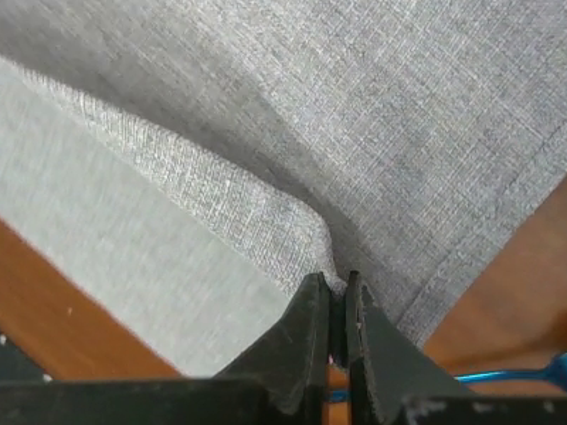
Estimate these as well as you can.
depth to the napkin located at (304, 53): 21.0 cm
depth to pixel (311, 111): 20.8 cm
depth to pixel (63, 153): 30.7 cm
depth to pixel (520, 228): 21.0 cm
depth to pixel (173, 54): 22.9 cm
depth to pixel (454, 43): 19.0 cm
